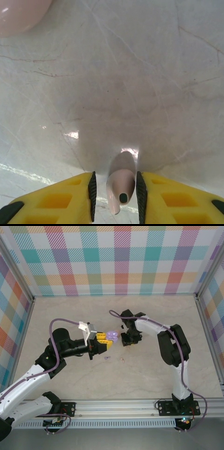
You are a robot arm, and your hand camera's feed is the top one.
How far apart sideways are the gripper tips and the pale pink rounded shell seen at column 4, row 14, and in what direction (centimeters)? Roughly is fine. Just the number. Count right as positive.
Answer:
-4
